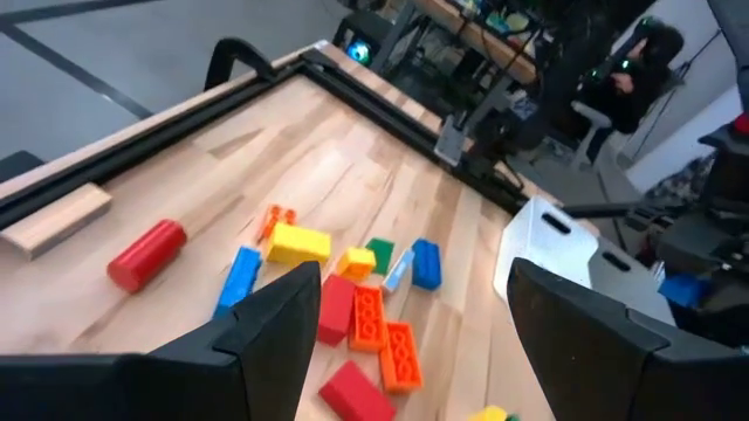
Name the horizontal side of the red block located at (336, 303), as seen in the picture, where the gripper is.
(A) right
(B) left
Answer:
(A)
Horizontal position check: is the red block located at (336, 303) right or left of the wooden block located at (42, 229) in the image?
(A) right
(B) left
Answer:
(A)
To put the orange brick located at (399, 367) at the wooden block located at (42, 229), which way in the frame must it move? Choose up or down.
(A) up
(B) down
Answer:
(A)
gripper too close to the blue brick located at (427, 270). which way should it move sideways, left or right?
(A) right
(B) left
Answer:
(B)
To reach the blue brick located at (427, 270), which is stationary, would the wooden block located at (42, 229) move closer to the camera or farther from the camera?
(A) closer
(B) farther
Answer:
(B)
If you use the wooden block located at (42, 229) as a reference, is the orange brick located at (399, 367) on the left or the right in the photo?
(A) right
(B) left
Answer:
(A)
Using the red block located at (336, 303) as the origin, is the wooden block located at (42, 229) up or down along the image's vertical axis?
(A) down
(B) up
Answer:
(B)
